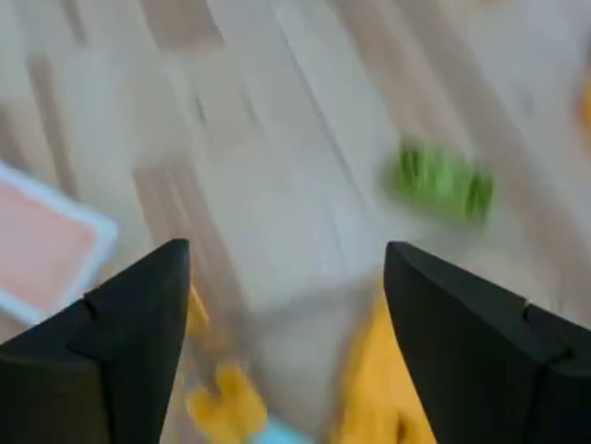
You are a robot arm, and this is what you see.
- Scanning the photo from left to right, which object comes up first: the green brick at x=441, y=183 or the card at x=15, y=238?
- the card
- Interpolating halfway from the green brick at x=441, y=183 toward the card at x=15, y=238, is the new point to the left or right of where you started?
- left
